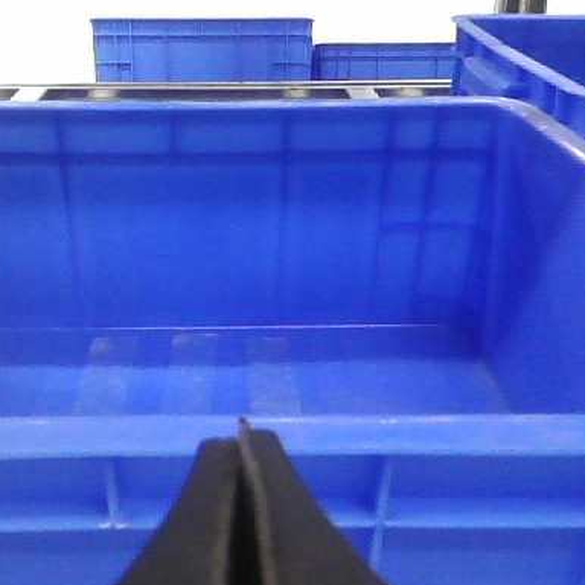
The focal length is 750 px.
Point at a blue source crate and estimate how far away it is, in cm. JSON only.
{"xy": [136, 51], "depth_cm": 148.5}
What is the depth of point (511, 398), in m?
0.452
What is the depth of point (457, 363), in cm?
49.6
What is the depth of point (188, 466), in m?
0.188
